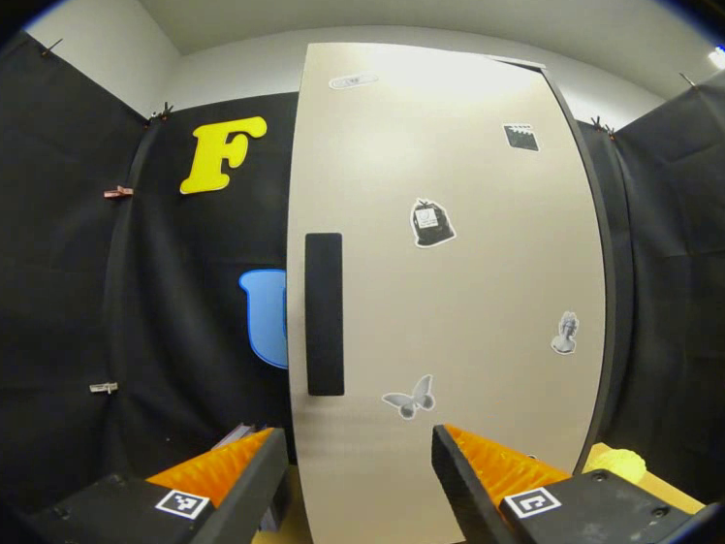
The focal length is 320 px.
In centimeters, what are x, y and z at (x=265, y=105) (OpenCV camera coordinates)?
(-34.7, -68.8, 93.2)

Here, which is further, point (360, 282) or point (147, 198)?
point (147, 198)

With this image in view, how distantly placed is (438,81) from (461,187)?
20.0 centimetres

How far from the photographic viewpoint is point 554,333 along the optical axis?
304 mm

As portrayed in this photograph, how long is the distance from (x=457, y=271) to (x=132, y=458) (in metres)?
1.24

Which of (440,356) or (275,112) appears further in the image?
(275,112)

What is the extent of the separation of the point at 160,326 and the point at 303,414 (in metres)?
0.76

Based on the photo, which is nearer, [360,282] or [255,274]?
[360,282]

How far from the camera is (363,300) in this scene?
320 mm

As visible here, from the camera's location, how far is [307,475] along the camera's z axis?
297mm

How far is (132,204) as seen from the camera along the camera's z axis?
84.7 centimetres

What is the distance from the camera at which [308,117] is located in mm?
355

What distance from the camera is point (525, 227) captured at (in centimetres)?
32.0

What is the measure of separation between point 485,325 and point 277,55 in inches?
57.09

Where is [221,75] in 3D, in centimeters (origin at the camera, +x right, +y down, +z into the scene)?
(-61.4, -99.8, 100.1)

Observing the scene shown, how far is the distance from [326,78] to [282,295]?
0.62 meters

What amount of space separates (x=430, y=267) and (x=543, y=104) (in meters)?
0.34

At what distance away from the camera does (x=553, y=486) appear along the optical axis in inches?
2.51

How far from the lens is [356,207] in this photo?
0.33 metres

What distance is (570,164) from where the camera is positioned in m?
0.32

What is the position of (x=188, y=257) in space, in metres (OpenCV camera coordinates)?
(-0.530, -0.055, 0.839)
